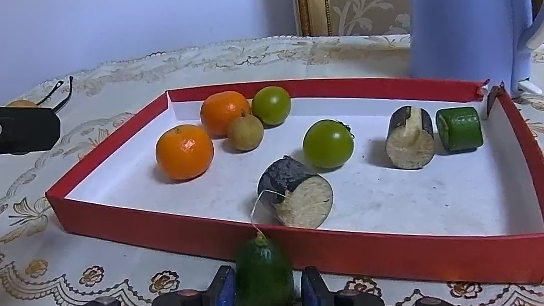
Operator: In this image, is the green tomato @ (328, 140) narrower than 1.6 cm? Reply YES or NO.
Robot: NO
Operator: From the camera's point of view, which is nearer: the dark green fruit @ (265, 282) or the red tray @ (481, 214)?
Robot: That's the dark green fruit.
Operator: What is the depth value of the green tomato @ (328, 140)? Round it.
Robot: It's 25 cm away.
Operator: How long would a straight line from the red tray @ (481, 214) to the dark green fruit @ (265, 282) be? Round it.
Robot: It's about 14 cm.
